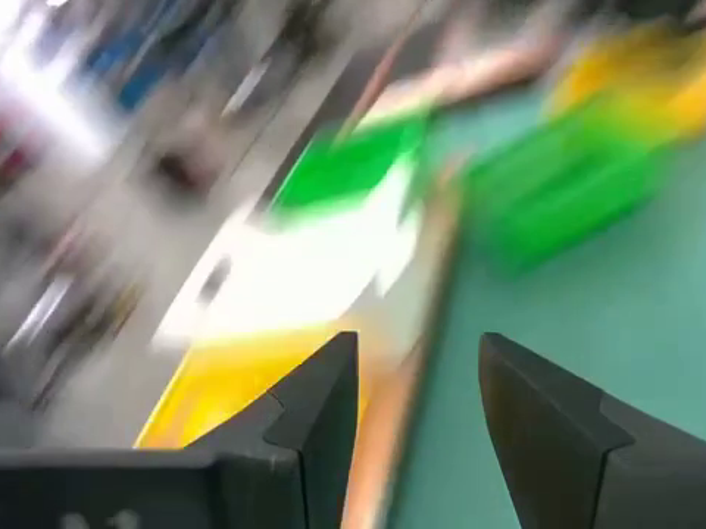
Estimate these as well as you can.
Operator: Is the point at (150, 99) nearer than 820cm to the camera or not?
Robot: Yes.
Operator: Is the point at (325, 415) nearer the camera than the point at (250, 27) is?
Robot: Yes.
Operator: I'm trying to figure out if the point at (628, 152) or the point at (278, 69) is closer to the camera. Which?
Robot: The point at (628, 152) is in front.
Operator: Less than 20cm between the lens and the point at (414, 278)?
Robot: No.
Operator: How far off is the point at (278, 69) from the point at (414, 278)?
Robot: Approximately 407cm.
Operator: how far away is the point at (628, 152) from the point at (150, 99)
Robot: About 401cm.
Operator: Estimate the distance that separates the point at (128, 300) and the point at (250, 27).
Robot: Roughly 250cm in a straight line.
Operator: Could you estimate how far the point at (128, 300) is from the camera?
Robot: 285cm.
